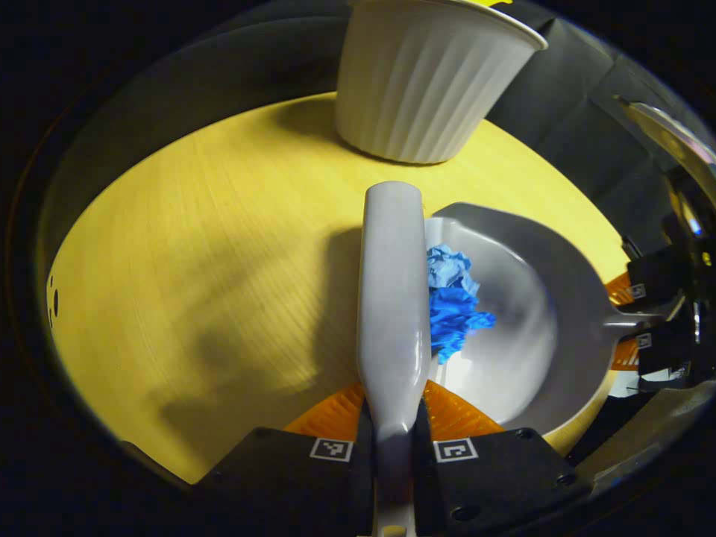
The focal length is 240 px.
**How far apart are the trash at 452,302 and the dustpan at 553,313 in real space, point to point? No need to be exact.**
About 12cm.

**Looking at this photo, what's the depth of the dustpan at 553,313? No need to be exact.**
Its depth is about 16cm.

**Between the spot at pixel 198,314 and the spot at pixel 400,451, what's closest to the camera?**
It's the spot at pixel 400,451.

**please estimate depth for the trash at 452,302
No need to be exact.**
It's roughly 14cm from the lens.

